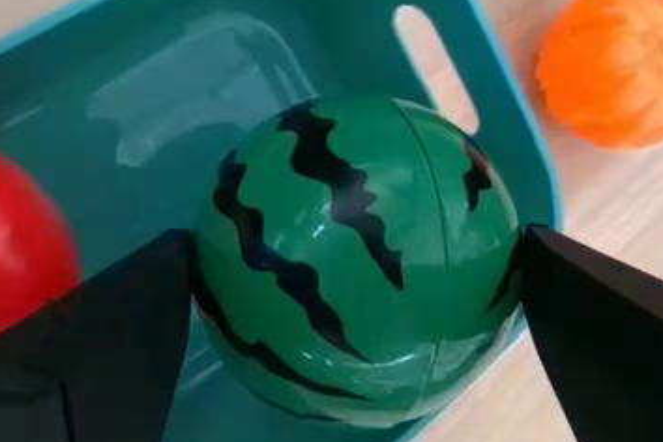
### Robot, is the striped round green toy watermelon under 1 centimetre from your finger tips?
nope

